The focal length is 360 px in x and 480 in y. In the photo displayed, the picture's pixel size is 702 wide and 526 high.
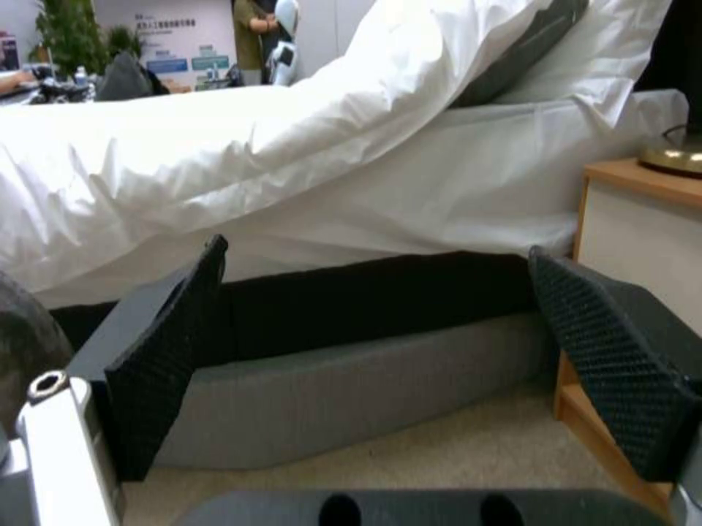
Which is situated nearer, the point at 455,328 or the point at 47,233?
the point at 47,233

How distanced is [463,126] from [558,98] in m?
0.190

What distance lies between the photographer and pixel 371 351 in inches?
26.74

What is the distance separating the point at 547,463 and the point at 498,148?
0.425 metres

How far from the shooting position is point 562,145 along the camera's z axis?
61.1 centimetres

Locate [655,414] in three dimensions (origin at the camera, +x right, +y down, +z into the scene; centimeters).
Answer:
(6.3, 2.3, 7.4)

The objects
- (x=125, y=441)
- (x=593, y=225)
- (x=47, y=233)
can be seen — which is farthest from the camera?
(x=593, y=225)

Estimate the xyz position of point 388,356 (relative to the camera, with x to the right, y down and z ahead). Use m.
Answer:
(0.066, 0.129, 0.685)

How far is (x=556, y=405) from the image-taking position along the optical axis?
707mm

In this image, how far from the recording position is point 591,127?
0.608 m

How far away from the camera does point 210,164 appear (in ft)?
1.652

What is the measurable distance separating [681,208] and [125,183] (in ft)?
2.483

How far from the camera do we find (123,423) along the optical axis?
7.5cm

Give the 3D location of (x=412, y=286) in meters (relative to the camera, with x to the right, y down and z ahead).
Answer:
(0.107, 0.027, 0.663)

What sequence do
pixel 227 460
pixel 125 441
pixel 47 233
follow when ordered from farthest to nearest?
pixel 227 460
pixel 47 233
pixel 125 441

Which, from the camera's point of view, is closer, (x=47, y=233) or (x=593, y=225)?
(x=47, y=233)

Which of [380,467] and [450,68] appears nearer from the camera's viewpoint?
[450,68]

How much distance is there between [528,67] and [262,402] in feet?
2.346

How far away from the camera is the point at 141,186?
0.499 meters

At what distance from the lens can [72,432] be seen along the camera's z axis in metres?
0.063

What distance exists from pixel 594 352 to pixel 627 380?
0.039 feet

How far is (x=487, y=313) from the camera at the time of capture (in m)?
0.710

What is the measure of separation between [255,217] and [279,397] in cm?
26.6
